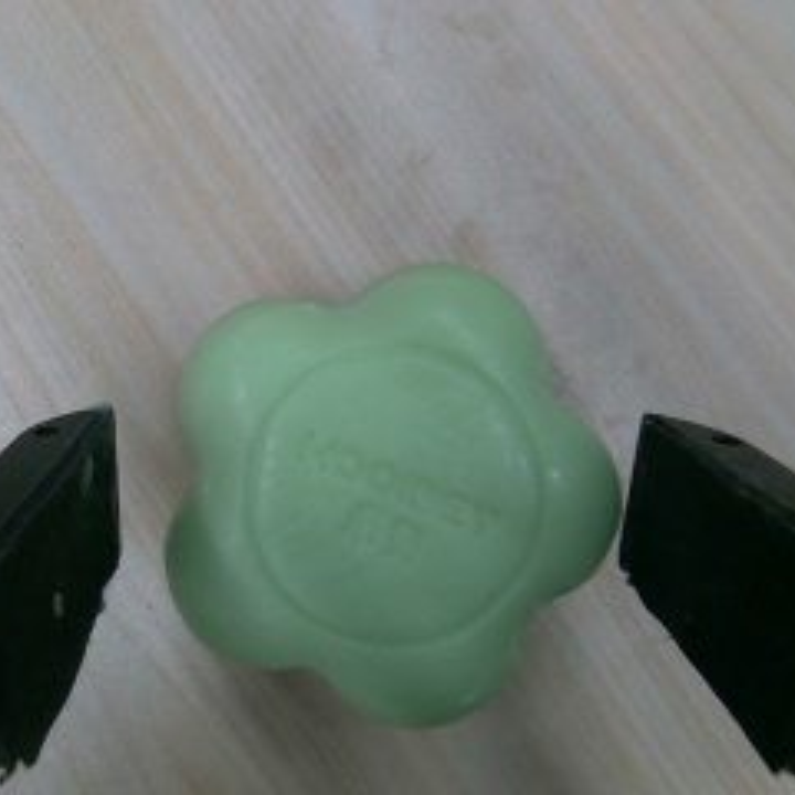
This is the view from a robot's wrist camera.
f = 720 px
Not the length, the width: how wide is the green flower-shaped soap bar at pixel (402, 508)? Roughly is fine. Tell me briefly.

Measured across, the green flower-shaped soap bar at pixel (402, 508) comes to 6 centimetres.

